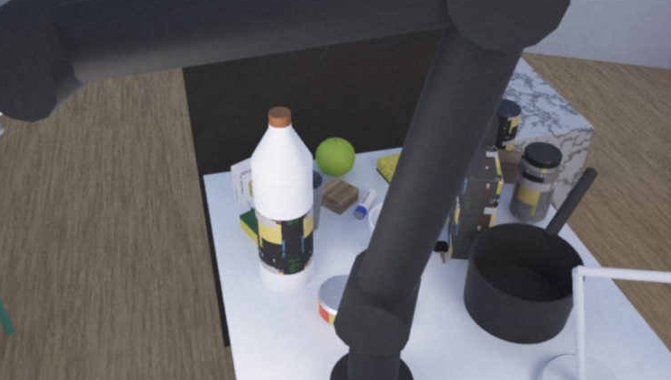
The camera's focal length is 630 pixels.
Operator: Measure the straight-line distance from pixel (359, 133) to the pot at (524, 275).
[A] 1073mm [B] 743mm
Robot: B
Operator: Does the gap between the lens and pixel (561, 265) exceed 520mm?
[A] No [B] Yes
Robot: B
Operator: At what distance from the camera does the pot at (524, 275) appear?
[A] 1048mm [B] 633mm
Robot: A
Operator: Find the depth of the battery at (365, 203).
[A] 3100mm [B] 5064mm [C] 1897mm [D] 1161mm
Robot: D
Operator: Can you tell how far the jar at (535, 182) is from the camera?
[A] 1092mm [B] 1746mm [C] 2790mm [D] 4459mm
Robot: A
